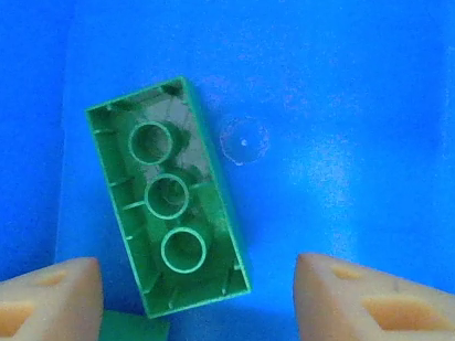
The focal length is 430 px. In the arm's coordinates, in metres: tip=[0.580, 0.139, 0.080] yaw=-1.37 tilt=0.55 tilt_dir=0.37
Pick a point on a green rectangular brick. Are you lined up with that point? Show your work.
Green rectangular brick: at (173, 211)
Going straight down, the gripper lands at: (211, 241)
Offset right in the image ≈ -0.010 m
Offset up in the image ≈ 0.010 m
Image right, in the arm's axes = (cos(yaw), sin(yaw)) = (cos(-1.37), sin(-1.37)) = (0.199, -0.980)
Image up, in the arm's axes = (-sin(yaw), cos(yaw)) = (0.980, 0.199)
Move = offset right × image right + offset up × image up = -0.010 × (0.199, -0.980) + 0.010 × (0.980, 0.199) = (0.008, 0.012) m
Target = tip + move = (0.580, 0.139) + (0.008, 0.012) = (0.588, 0.151) m
Length of the move = √(0.008² + 0.012²) = 0.014 m
Lined up (within 0.02 m)? 0.014 < 0.02, so yes
